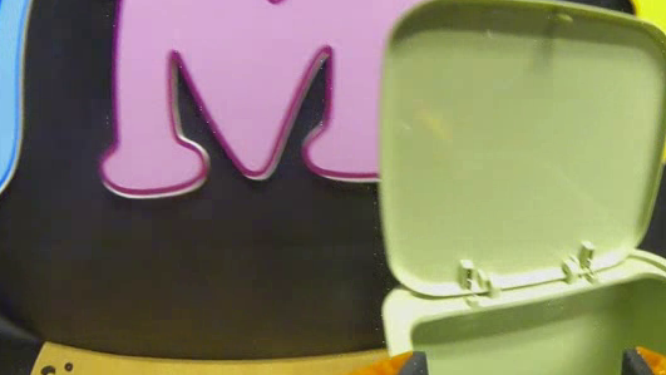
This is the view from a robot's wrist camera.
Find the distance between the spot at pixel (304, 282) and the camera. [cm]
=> 43.0
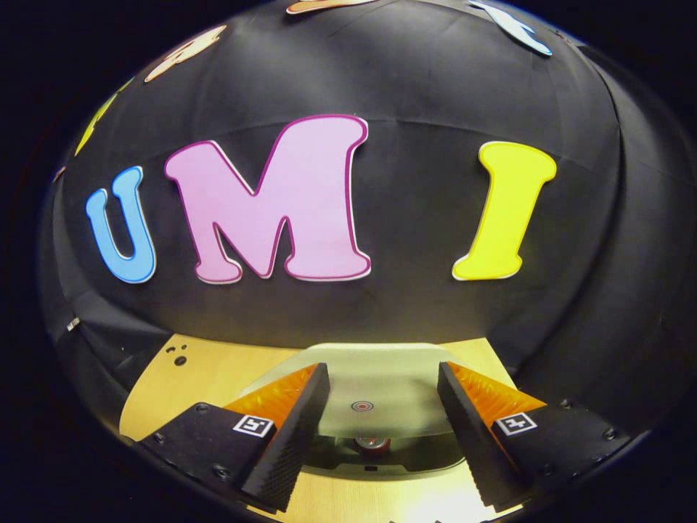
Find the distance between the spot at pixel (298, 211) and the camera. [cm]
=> 33.5
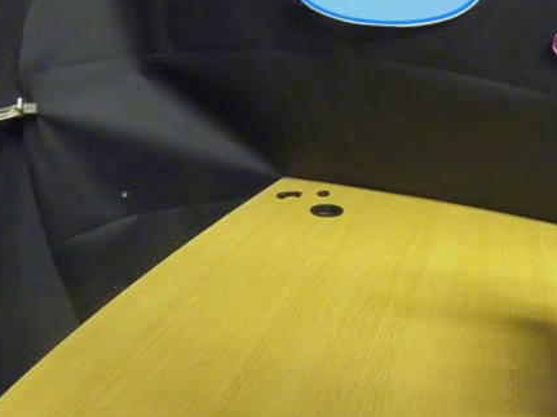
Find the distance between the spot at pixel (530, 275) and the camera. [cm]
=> 46.0
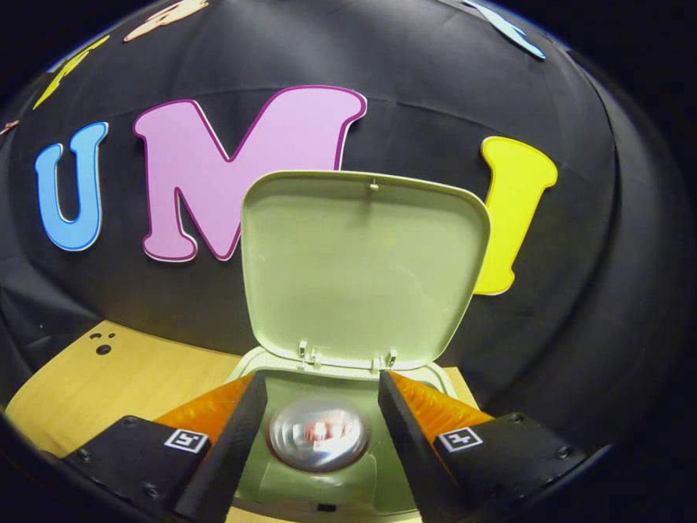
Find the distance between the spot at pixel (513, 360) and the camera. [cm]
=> 51.2
